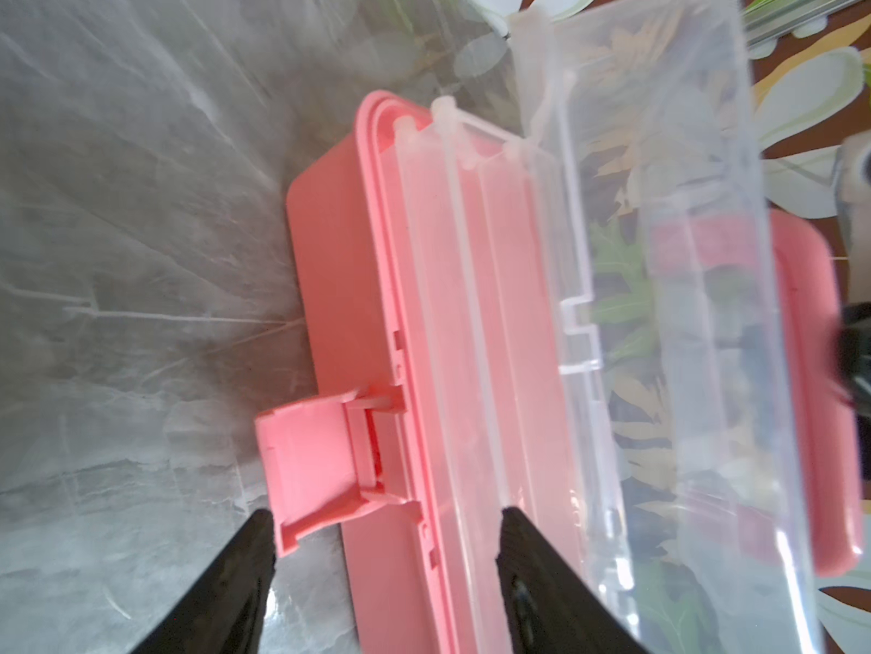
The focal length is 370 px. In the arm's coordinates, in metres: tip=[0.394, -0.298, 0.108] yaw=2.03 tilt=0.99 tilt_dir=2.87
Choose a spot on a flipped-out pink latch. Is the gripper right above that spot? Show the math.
Flipped-out pink latch: pixel (313, 453)
Where the gripper would land: (227, 484)
Offset right in the picture ≈ 0.016 m
Offset up in the picture ≈ 0.013 m
Picture right, in the arm's axes = (cos(yaw), sin(yaw)) = (cos(2.03), sin(2.03)) = (-0.443, 0.896)
Picture up, in the arm's axes = (-sin(yaw), cos(yaw)) = (-0.896, -0.443)
Move = offset right × picture right + offset up × picture up = 0.016 × (-0.443, 0.896) + 0.013 × (-0.896, -0.443) = (-0.019, 0.009) m
New position = tip + move = (0.394, -0.298) + (-0.019, 0.009) = (0.375, -0.289) m
Length of the move = √((-0.019)² + 0.009²) = 0.021 m
Lined up (within 0.02 m)? 0.021 ≥ 0.02, so no
